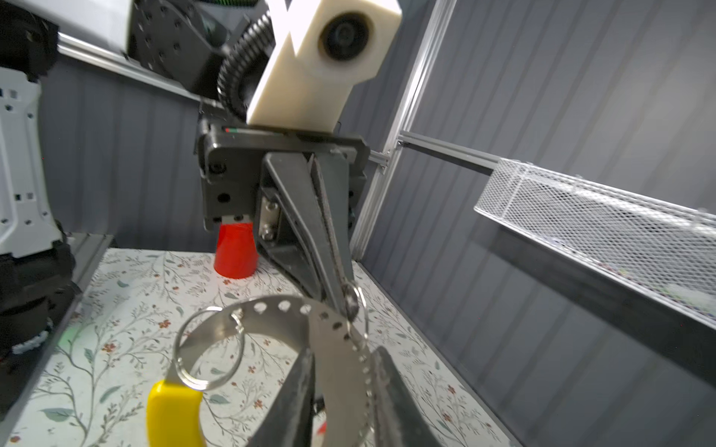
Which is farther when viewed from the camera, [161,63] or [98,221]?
[98,221]

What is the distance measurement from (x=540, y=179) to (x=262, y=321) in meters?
0.540

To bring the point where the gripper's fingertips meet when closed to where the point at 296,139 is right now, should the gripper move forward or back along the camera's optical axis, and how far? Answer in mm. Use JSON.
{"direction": "forward", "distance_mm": 46}

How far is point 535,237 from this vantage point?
0.419m

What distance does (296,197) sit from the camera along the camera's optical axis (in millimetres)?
118

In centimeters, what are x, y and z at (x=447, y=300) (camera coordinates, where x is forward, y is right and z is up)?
(67.6, 27.8, -20.9)

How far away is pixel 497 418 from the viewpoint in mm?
526

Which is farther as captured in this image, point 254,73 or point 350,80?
point 254,73

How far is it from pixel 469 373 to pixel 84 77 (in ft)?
3.410

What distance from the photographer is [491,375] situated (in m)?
0.565

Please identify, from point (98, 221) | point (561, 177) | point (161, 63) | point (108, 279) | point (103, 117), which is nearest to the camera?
point (161, 63)

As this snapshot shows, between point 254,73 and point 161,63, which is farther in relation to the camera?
point 161,63

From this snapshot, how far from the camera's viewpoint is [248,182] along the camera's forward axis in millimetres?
132

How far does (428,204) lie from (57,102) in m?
0.890

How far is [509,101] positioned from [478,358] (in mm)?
581

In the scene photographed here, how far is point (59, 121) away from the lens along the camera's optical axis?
20.19 inches

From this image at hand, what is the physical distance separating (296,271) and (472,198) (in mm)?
633

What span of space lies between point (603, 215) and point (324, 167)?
0.488 metres

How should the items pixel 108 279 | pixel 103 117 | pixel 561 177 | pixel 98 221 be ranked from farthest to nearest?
pixel 98 221 > pixel 103 117 > pixel 108 279 > pixel 561 177

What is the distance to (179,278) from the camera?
566 millimetres

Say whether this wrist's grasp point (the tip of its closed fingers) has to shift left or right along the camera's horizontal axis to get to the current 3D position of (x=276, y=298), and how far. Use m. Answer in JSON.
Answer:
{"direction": "left", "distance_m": 0.024}

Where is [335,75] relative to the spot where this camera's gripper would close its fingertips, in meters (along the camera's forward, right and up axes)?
(0.012, -0.003, 0.107)

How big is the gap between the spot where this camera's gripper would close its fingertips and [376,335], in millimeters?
580

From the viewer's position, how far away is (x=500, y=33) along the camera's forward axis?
639mm

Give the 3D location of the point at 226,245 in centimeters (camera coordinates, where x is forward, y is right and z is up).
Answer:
(61.2, -28.7, -6.2)

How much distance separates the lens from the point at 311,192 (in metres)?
0.123

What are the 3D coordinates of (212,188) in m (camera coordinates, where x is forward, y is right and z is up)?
(0.128, -0.068, 0.014)
